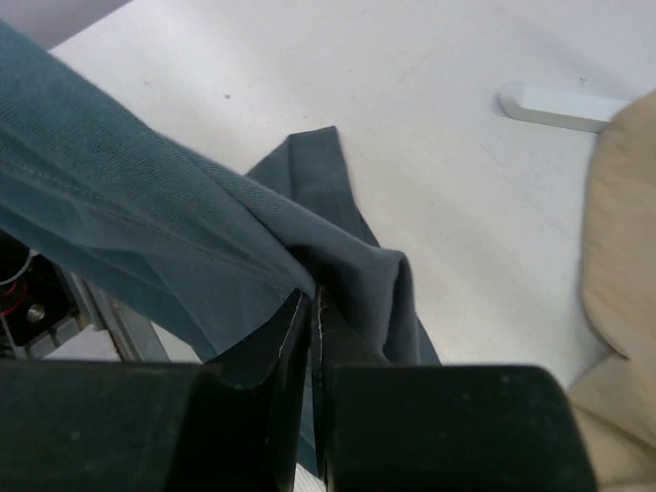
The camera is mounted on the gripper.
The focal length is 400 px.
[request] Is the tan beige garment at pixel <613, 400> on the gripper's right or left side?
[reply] right
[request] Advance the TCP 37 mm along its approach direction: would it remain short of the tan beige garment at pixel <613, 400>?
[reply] no
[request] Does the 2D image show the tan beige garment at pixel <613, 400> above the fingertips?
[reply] no
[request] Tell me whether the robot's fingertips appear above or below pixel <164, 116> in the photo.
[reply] below
